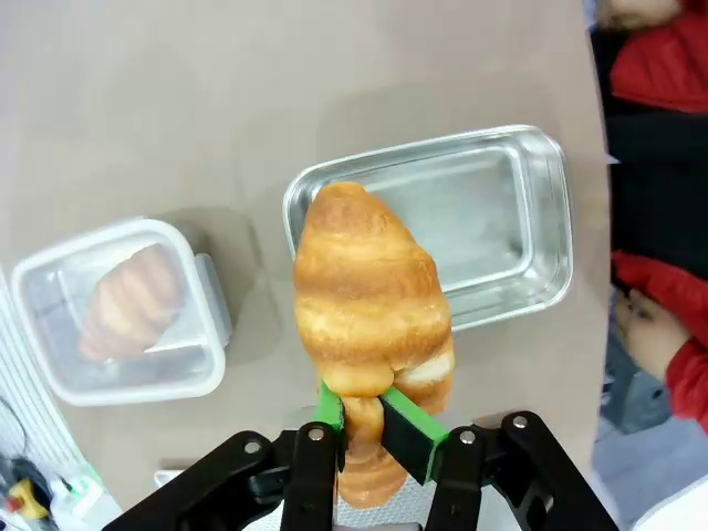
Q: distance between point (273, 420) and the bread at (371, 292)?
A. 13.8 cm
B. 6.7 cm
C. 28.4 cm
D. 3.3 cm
C.
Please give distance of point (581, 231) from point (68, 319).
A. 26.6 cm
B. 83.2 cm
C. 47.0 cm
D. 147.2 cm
C.
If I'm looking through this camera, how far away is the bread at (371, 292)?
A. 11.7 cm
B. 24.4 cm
A.
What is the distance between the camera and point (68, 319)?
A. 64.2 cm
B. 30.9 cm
B.
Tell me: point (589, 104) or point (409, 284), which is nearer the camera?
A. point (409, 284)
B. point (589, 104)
A.
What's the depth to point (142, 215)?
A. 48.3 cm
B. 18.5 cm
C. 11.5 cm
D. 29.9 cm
D.
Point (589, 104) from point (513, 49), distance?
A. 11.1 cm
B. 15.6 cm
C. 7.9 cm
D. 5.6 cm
C.
